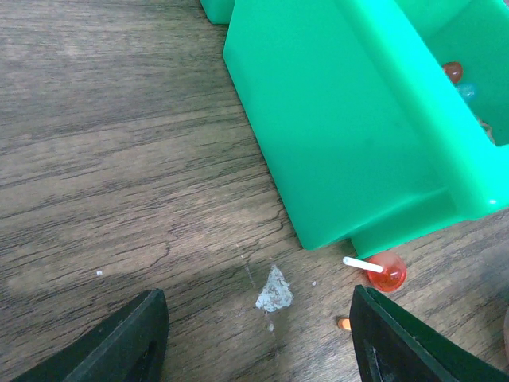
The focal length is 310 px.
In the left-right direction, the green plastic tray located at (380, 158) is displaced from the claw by 2.9 cm right.
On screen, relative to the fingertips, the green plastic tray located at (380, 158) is higher.
